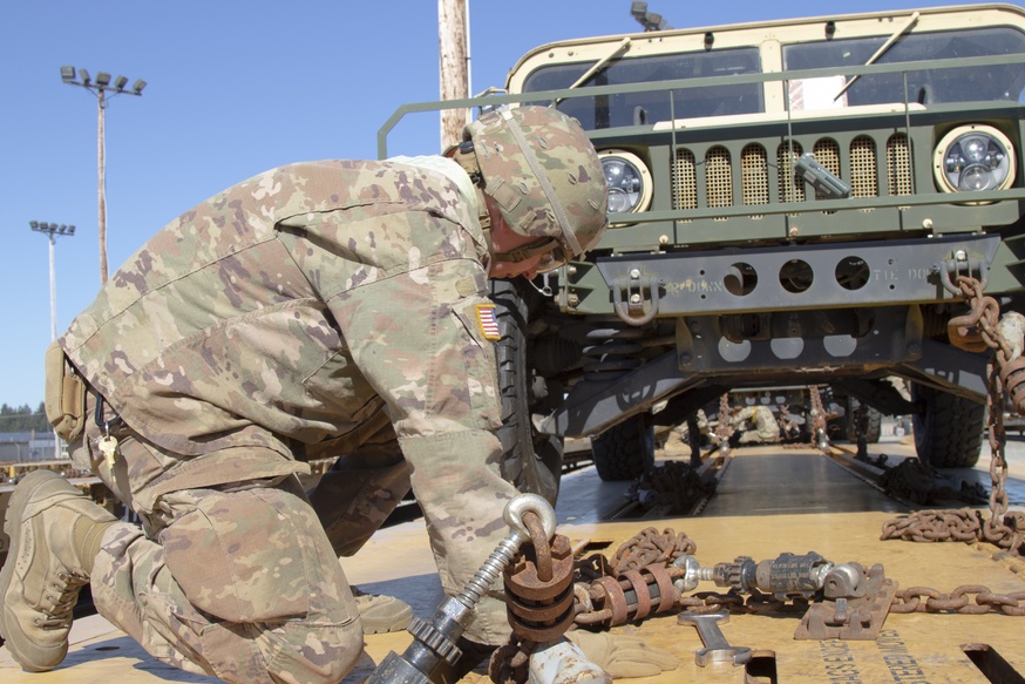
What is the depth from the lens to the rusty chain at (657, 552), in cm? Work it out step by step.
Edges: (608, 562), (696, 546)
Real span across the line of sight ≈ 28.5 cm
Span in the image = √((696 - 608)² + (562 - 546)²) = 89 px
Focal length ≈ 1130 px
Depth = focal length · real span / span in the image = 1130 · 28.5 / 89 = 361.9 cm
